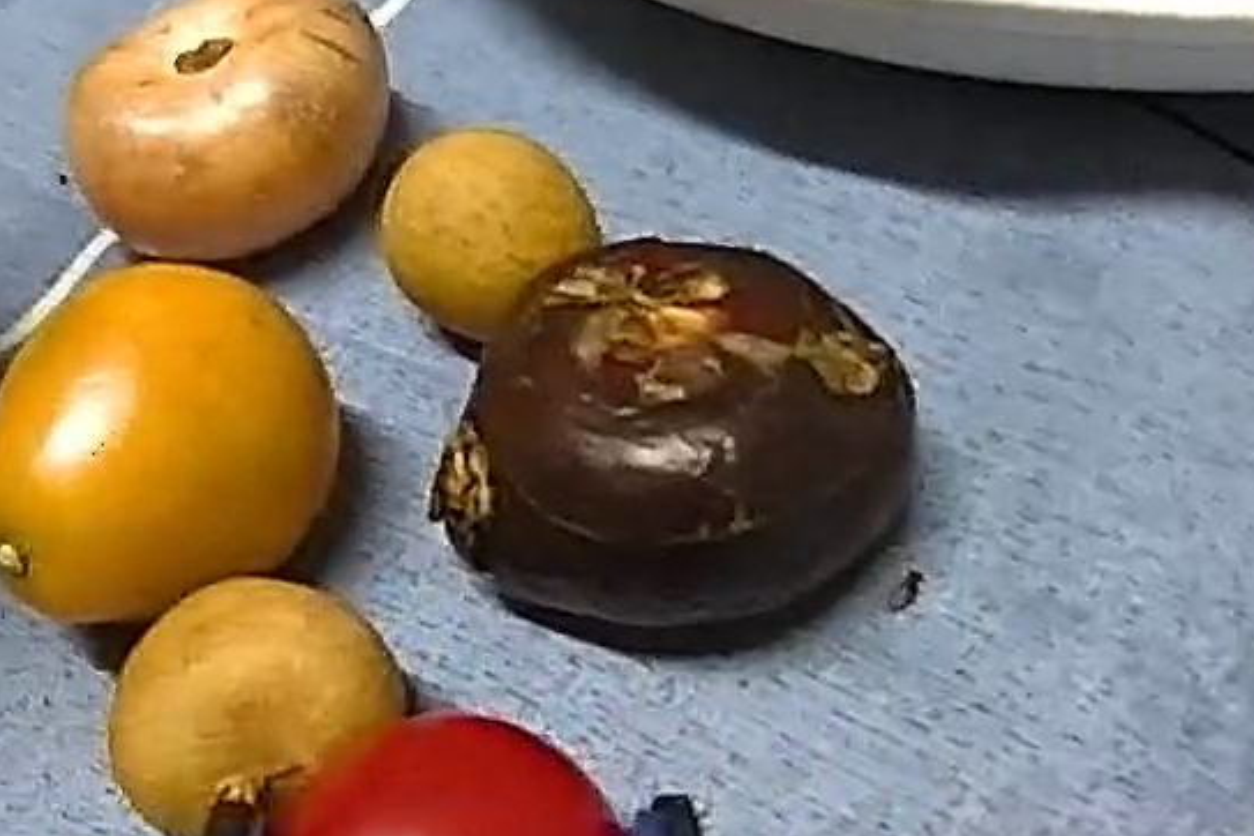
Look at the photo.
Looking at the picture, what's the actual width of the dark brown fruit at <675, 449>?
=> Roughly 44mm
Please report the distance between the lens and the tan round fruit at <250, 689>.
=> Roughly 127mm
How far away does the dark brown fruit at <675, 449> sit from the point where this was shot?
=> Roughly 129mm
